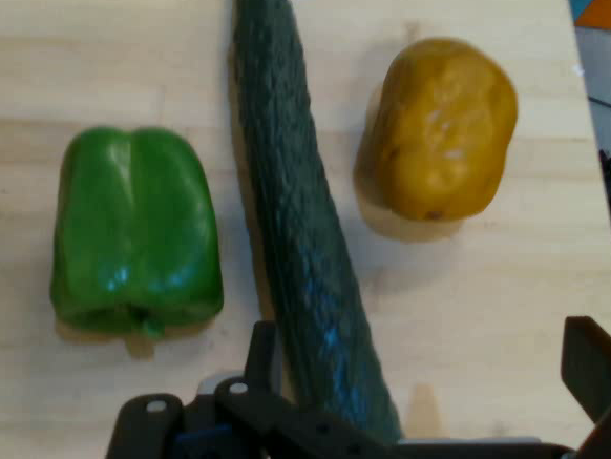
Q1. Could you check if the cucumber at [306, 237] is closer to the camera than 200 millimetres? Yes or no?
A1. No

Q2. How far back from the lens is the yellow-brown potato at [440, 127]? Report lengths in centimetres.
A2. Somewhere near 27.3 centimetres.

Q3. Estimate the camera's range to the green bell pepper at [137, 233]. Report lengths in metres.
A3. Around 0.236 metres.

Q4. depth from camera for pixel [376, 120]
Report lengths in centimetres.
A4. Close to 30.4 centimetres.

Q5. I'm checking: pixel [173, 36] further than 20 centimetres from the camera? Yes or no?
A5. Yes

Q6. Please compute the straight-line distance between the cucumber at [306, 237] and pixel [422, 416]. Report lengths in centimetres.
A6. It's about 9.6 centimetres.

